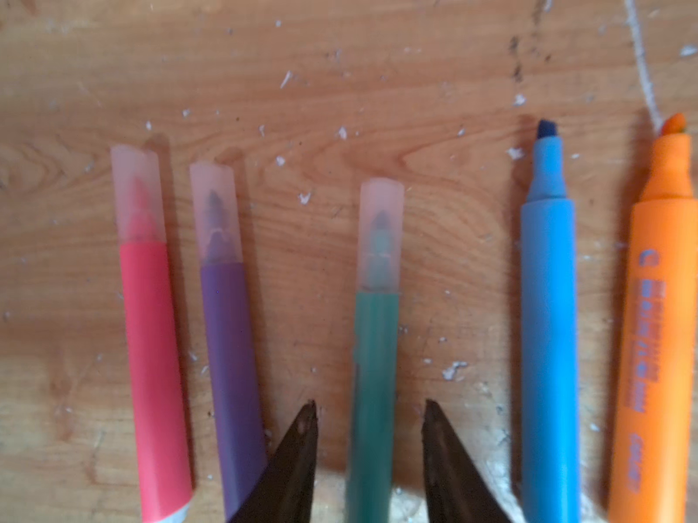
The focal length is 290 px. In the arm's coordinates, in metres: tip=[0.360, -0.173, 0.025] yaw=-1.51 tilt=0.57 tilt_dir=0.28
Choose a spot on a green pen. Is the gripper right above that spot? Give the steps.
Green pen: pixel (374, 353)
Spot straight below the gripper: (361, 418)
Offset right in the image ≈ 0.004 m
Offset up in the image ≈ 0.019 m
Image right, in the arm's axes = (cos(yaw), sin(yaw)) = (cos(-1.51), sin(-1.51)) = (0.061, -0.998)
Image up, in the arm's axes = (-sin(yaw), cos(yaw)) = (0.998, 0.061)
Move = offset right * image right + offset up * image up = 0.004 * (0.061, -0.998) + 0.019 * (0.998, 0.061) = (0.019, -0.003) m
New position = tip + move = (0.360, -0.173) + (0.019, -0.003) = (0.379, -0.176) m
Distance to move = sqrt(0.019^2 + (-0.003)^2) = 0.019 m
Lined up (within 0.02 m)? 0.019 < 0.02, so yes
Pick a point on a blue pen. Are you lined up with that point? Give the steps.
Blue pen: pixel (547, 317)
Spot straight below the gripper: (361, 418)
Offset right in the image ≈ 0.058 m
Offset up in the image ≈ 0.031 m
Image right, in the arm's axes = (cos(yaw), sin(yaw)) = (cos(-1.51), sin(-1.51)) = (0.061, -0.998)
Image up, in the arm's axes = (-sin(yaw), cos(yaw)) = (0.998, 0.061)
Move = offset right * image right + offset up * image up = 0.058 * (0.061, -0.998) + 0.031 * (0.998, 0.061) = (0.034, -0.056) m
New position = tip + move = (0.360, -0.173) + (0.034, -0.056) = (0.394, -0.229) m
Distance to move = sqrt(0.034^2 + (-0.056)^2) = 0.066 m
Lined up (within 0.02 m)? 0.066 >= 0.02, so no
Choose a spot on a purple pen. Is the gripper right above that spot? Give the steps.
Purple pen: pixel (227, 344)
Spot straight below the gripper: (361, 418)
Offset right in the image ≈ -0.049 m
Offset up in the image ≈ 0.020 m
Image right, in the arm's axes = (cos(yaw), sin(yaw)) = (cos(-1.51), sin(-1.51)) = (0.061, -0.998)
Image up, in the arm's axes = (-sin(yaw), cos(yaw)) = (0.998, 0.061)
Move = offset right * image right + offset up * image up = -0.049 * (0.061, -0.998) + 0.020 * (0.998, 0.061) = (0.017, 0.050) m
New position = tip + move = (0.360, -0.173) + (0.017, 0.050) = (0.377, -0.123) m
Distance to move = sqrt(0.017^2 + 0.050^2) = 0.053 m
Lined up (within 0.02 m)? 0.053 >= 0.02, so no
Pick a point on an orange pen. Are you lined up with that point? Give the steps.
Orange pen: pixel (657, 317)
Spot straight below the gripper: (361, 418)
Offset right in the image ≈ 0.088 m
Offset up in the image ≈ 0.031 m
Image right, in the arm's axes = (cos(yaw), sin(yaw)) = (cos(-1.51), sin(-1.51)) = (0.061, -0.998)
Image up, in the arm's axes = (-sin(yaw), cos(yaw)) = (0.998, 0.061)
Move = offset right * image right + offset up * image up = 0.088 * (0.061, -0.998) + 0.031 * (0.998, 0.061) = (0.036, -0.086) m
New position = tip + move = (0.360, -0.173) + (0.036, -0.086) = (0.396, -0.259) m
Distance to move = sqrt(0.036^2 + (-0.086)^2) = 0.093 m
Lined up (within 0.02 m)? 0.093 >= 0.02, so no
